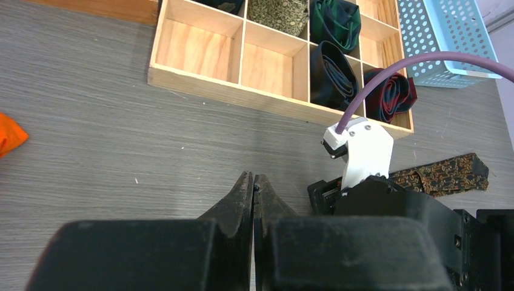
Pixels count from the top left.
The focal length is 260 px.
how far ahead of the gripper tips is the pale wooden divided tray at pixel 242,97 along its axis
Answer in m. Roughly 0.206 m.
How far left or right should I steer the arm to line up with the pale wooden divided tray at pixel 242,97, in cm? Close to 1.7 cm to the left.
